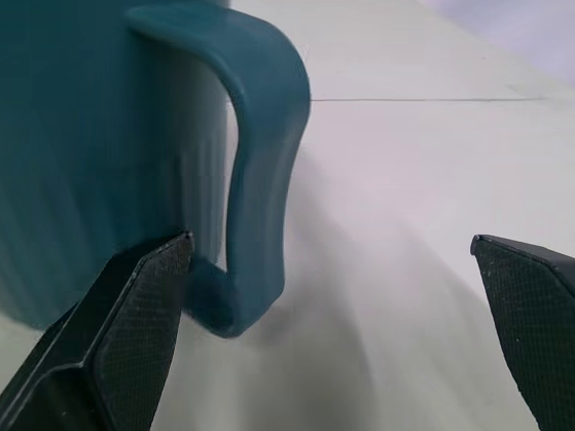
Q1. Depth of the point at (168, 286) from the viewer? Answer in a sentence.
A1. The point at (168, 286) appears at a camera distance of 8.0 cm.

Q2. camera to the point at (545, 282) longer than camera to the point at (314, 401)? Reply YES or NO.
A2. NO

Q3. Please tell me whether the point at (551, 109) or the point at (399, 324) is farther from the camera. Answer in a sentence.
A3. Between the point at (551, 109) and the point at (399, 324), the one lying at greater depth is the point at (551, 109).

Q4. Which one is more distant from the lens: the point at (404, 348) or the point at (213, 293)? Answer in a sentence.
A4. Seen from the camera, of the point at (404, 348) and the point at (213, 293) the further one is the point at (404, 348).

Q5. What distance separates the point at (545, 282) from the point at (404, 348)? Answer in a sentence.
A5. The distance separating the point at (545, 282) and the point at (404, 348) is roughly 6.6 cm.

